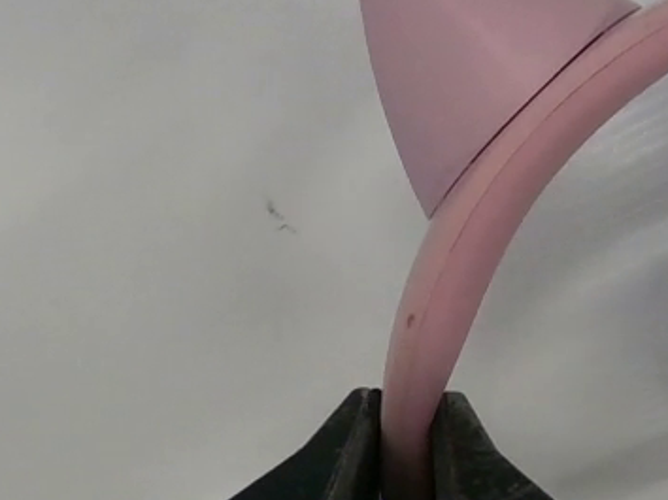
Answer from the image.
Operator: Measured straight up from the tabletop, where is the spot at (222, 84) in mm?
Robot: about 0 millimetres
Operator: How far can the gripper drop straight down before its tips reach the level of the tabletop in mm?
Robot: about 93 millimetres
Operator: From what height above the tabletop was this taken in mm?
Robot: about 234 millimetres
